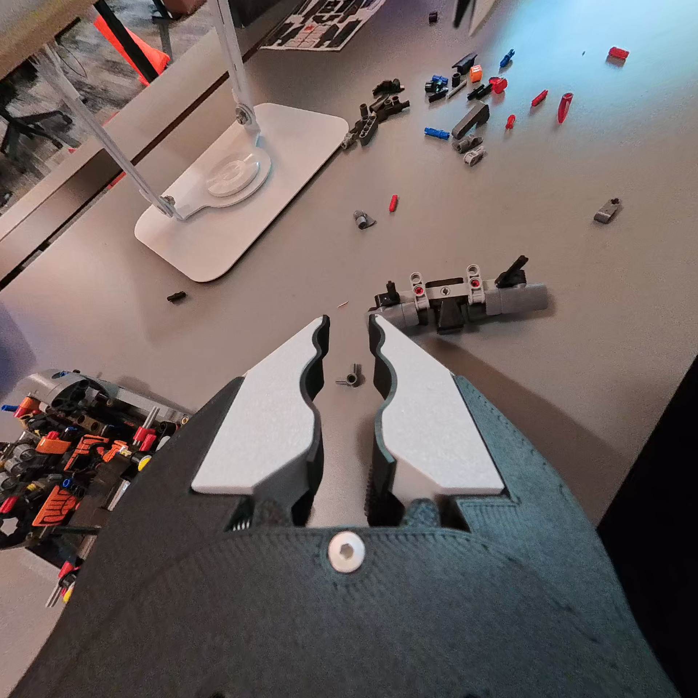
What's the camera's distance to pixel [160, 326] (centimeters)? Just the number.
26.5
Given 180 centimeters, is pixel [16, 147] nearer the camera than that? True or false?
false
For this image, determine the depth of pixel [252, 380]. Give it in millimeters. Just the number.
93
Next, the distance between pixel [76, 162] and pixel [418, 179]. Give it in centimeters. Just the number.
53.6
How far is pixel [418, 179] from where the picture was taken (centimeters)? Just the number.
25.0
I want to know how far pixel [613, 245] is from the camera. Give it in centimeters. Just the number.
18.5
